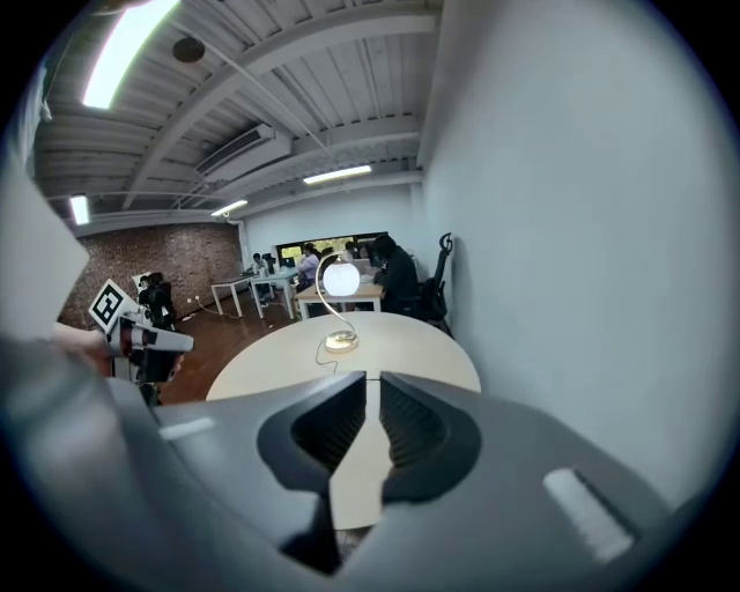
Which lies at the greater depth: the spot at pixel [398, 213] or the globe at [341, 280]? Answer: the spot at pixel [398, 213]
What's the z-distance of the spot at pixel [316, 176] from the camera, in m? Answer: about 2.579 meters
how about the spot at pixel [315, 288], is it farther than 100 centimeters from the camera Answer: yes
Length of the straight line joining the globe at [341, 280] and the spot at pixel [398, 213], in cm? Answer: about 371.2 centimeters
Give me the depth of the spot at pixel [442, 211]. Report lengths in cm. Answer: about 192.8 centimeters
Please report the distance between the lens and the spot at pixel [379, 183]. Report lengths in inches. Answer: about 128.6 inches
